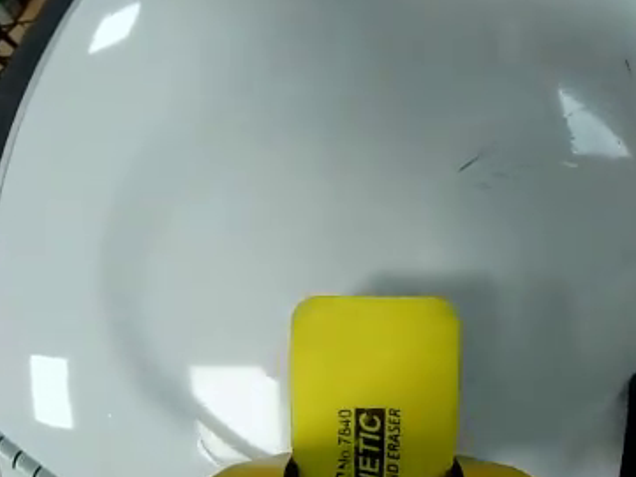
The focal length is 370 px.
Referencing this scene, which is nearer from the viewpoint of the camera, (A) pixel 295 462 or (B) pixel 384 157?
(A) pixel 295 462

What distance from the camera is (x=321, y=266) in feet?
0.49

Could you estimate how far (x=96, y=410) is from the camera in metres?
0.16

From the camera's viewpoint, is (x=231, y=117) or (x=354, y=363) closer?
(x=354, y=363)

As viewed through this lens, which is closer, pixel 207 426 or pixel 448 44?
pixel 207 426

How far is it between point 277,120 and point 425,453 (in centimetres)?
15.0

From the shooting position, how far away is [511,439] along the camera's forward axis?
115 mm

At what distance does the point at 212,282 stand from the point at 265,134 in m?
0.07

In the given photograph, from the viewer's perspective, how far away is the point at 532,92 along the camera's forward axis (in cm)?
15.0

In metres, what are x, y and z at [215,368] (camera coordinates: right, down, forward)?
(-0.045, 0.053, 0.147)

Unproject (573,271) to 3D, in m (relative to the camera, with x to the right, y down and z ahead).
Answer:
(0.104, 0.010, 0.126)

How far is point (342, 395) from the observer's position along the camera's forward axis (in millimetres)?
88

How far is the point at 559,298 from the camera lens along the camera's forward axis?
0.410 ft

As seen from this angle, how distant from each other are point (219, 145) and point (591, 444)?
0.712ft

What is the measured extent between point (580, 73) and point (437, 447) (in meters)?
0.19

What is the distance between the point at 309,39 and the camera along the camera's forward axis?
181 mm

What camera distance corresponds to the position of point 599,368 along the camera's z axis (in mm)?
113

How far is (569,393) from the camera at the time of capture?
114 mm

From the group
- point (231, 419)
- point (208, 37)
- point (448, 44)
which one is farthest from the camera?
point (208, 37)

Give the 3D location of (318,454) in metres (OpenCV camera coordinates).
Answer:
(-0.001, 0.055, 0.084)

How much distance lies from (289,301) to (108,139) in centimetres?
15.4

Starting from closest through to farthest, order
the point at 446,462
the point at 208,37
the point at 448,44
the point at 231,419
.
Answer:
the point at 446,462 < the point at 231,419 < the point at 448,44 < the point at 208,37

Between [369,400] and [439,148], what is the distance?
0.360 feet
